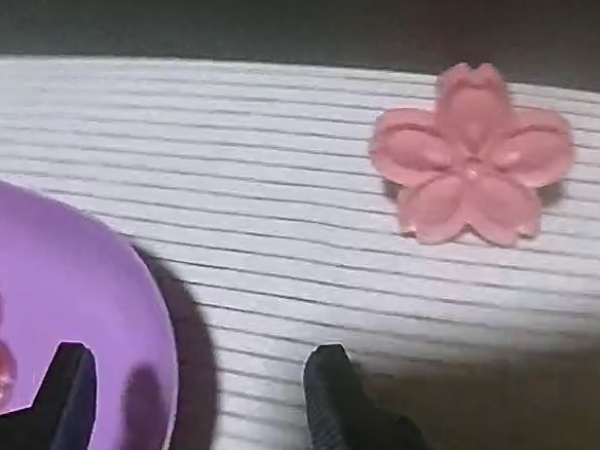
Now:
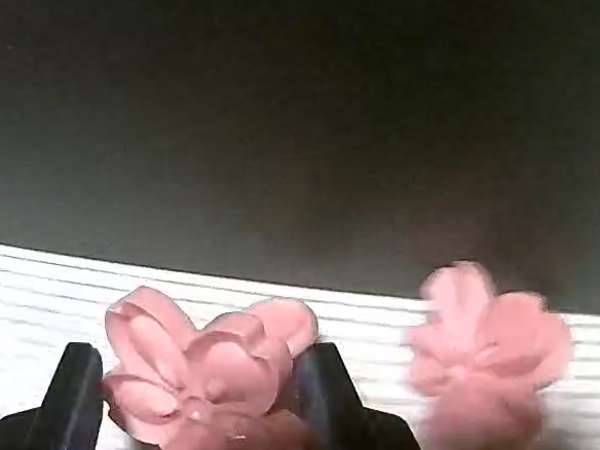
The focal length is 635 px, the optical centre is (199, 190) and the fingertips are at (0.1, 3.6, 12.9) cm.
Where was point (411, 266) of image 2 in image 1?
[558, 61]
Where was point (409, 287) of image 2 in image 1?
[571, 80]
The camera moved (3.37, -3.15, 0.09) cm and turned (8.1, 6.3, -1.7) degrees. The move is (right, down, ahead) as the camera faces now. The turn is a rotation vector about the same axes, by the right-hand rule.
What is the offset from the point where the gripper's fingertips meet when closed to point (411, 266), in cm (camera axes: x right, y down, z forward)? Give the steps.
In image 1: (558, 61)
Lens distortion: too large to triangulate
Depth by eye: about 15.3 cm
Right of the camera: about 5.4 cm
Down from the camera: about 1.9 cm
Offset = (right, down, depth) - fingertips = (5.4, 1.9, 15.3) - (0.1, 3.6, 12.9) = (5.3, -1.7, 2.4) cm
If I closed now, would that point be between the fingertips? no
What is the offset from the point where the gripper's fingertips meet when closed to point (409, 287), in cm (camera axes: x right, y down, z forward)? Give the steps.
In image 1: (571, 80)
Lens distortion: too large to triangulate
Depth by eye: about 16.0 cm
Right of the camera: about 5.6 cm
Down from the camera: about 2.6 cm
Offset = (right, down, depth) - fingertips = (5.6, 2.6, 16.0) - (0.1, 3.6, 12.9) = (5.5, -1.0, 3.1) cm
If I closed now, would that point be between the fingertips? no
